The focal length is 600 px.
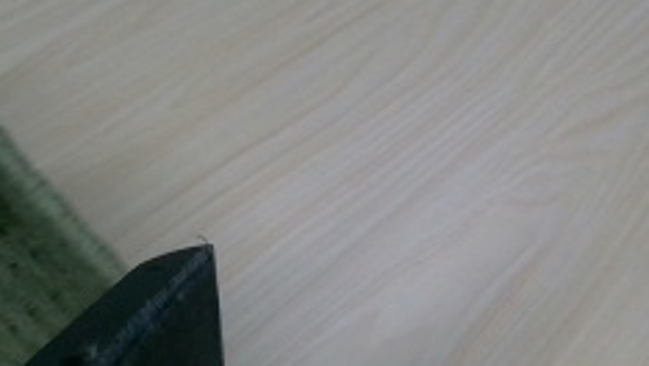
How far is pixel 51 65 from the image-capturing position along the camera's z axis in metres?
0.365

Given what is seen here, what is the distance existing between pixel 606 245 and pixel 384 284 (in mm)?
109

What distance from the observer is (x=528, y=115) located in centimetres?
32.6

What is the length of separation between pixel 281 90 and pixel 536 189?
0.149m

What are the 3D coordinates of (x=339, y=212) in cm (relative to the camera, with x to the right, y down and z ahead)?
(0.8, 1.4, 29.4)

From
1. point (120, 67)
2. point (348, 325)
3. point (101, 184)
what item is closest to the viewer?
point (348, 325)

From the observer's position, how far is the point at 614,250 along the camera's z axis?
0.887 ft

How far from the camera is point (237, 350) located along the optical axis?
0.254 m

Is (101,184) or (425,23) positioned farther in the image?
(425,23)

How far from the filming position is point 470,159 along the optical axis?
1.012 ft

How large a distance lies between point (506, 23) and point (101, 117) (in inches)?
9.46

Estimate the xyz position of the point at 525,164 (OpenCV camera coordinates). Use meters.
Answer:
(0.105, -0.010, 0.305)

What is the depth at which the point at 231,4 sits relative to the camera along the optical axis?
1.289 ft

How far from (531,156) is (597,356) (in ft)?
0.365

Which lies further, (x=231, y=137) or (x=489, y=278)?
(x=231, y=137)

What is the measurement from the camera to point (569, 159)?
1.002 ft

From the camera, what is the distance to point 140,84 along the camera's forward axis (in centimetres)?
35.2

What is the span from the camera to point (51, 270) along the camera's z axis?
28.0 centimetres

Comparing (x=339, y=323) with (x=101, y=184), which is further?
(x=101, y=184)

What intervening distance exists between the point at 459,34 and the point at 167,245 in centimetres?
21.0

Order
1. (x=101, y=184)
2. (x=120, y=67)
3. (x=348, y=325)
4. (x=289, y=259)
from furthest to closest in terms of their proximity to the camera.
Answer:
(x=120, y=67) > (x=101, y=184) > (x=289, y=259) > (x=348, y=325)

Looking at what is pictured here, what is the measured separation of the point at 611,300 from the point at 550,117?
11.2cm

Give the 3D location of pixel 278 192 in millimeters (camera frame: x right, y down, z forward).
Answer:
(-21, 5, 303)
